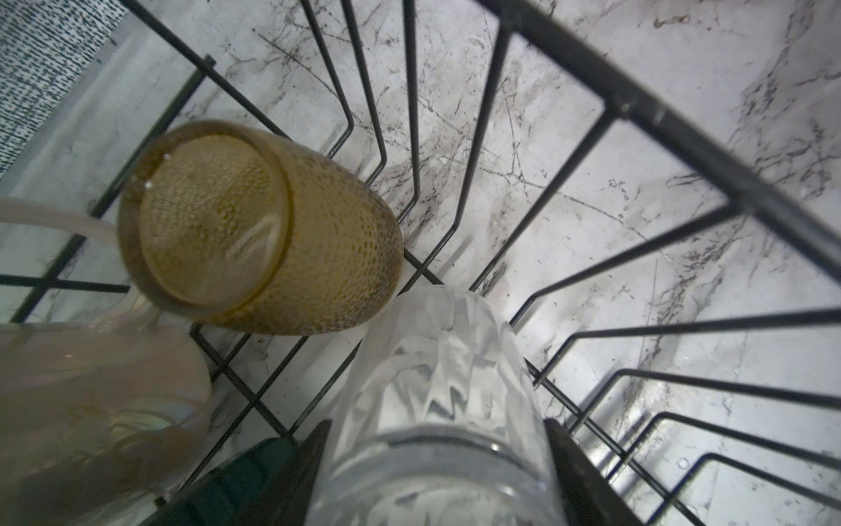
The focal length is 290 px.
- If the two were slid sideways, each keeping its distance from the camera, until they overlapped in the picture, which of the dark teal mug located at column 246, row 474 or the tall pale pink mug located at column 90, row 399 would be partly hidden?
= the tall pale pink mug
- Would it be wrong to deny that the dark teal mug located at column 246, row 474 is to the right of the tall pale pink mug located at column 90, row 399, from the camera's perspective?
= yes
- The arm must reach the tall pale pink mug located at column 90, row 399, starting from the dark teal mug located at column 246, row 474; which direction across the image is that, left or right?
= left
